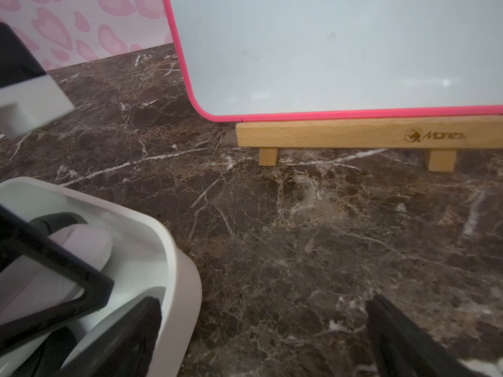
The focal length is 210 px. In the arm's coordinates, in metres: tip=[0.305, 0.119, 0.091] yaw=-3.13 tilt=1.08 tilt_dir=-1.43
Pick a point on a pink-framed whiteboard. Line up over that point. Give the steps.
Pink-framed whiteboard: pixel (353, 46)
Going straight down, the gripper lands at: (284, 323)
Gap right in the image ≈ 0.070 m
Gap up in the image ≈ 0.150 m
Image right, in the arm's axes = (cos(yaw), sin(yaw)) = (cos(-3.13), sin(-3.13)) = (-1.000, -0.012)
Image up, in the arm's axes = (-sin(yaw), cos(yaw)) = (0.012, -1.000)
Move = gap right × image right + gap up × image up = 0.070 × (-1.000, -0.012) + 0.150 × (0.012, -1.000) = (-0.068, -0.151) m
Target = tip + move = (0.305, 0.119) + (-0.068, -0.151) = (0.237, -0.032) m
Length of the move = √((-0.068)² + (-0.151)²) = 0.166 m
Lined up before the move (within 0.02 m)? 0.166 ≥ 0.02, so no
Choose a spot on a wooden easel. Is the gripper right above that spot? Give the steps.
Wooden easel: pixel (376, 131)
Going straight down, the gripper lands at: (284, 323)
Gap right in the image ≈ 0.082 m
Gap up in the image ≈ 0.109 m
Image right, in the arm's axes = (cos(yaw), sin(yaw)) = (cos(-3.13), sin(-3.13)) = (-1.000, -0.012)
Image up, in the arm's axes = (-sin(yaw), cos(yaw)) = (0.012, -1.000)
Move = gap right × image right + gap up × image up = 0.082 × (-1.000, -0.012) + 0.109 × (0.012, -1.000) = (-0.081, -0.110) m
Target = tip + move = (0.305, 0.119) + (-0.081, -0.110) = (0.224, 0.009) m
Length of the move = √((-0.081)² + (-0.110)²) = 0.137 m
Lined up (within 0.02 m)? 0.137 ≥ 0.02, so no
